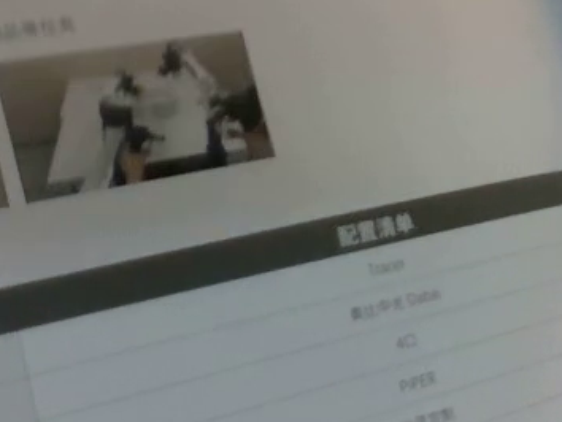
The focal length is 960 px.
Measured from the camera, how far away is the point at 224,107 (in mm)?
195

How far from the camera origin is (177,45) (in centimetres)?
19.4

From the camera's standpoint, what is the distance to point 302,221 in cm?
19.6

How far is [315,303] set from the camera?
0.19 m

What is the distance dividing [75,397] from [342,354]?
53 mm

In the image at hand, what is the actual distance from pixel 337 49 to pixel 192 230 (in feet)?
0.17

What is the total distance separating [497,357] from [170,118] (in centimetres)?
8.6

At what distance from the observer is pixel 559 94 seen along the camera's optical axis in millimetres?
227

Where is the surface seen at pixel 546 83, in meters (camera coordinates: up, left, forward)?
(0.030, -0.063, 0.226)

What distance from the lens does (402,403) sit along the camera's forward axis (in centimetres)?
19.5

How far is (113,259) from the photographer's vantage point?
0.597ft

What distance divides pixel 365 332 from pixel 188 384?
39 millimetres

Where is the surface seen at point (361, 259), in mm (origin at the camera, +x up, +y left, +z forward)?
(-10, -17, 199)

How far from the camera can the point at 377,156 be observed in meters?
0.20

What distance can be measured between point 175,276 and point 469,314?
0.07 m

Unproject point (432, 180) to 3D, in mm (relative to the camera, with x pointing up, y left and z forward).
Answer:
(7, -33, 209)

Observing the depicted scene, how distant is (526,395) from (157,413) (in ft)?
0.27

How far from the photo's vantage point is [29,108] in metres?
0.18
